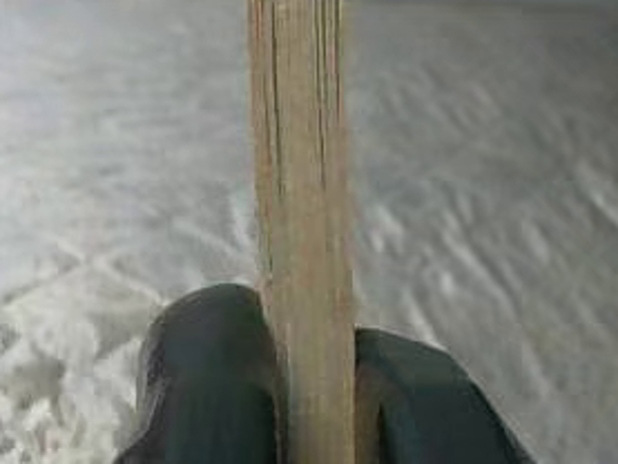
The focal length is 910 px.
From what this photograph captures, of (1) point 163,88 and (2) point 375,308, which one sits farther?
(1) point 163,88

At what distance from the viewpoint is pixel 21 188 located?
31.47 inches

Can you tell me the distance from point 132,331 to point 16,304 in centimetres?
9.1

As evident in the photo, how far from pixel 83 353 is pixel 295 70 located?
573mm

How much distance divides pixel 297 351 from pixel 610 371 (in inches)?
26.66

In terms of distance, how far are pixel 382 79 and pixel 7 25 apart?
1.510 ft

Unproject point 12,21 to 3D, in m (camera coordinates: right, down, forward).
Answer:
(-0.369, -0.260, 1.118)

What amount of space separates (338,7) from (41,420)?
531mm

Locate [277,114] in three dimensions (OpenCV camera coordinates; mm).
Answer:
(-3, -11, 88)

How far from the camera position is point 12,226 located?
74.9 centimetres

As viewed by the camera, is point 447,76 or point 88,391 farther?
point 447,76

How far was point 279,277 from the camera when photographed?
0.278 ft

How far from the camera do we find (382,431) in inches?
2.87

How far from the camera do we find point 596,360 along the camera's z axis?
72.1cm

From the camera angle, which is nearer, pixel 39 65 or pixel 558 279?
pixel 558 279

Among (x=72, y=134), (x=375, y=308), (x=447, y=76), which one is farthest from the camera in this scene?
(x=447, y=76)

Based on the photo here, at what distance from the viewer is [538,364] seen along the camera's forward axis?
2.304 ft

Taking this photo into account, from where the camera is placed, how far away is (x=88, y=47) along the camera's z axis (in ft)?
3.535

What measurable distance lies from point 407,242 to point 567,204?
0.663 feet

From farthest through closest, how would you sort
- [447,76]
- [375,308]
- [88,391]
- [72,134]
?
[447,76] → [72,134] → [375,308] → [88,391]

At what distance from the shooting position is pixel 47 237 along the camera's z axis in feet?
2.433

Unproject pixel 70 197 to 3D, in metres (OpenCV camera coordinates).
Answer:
(-0.214, -0.030, 0.800)

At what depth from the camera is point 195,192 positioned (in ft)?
2.740
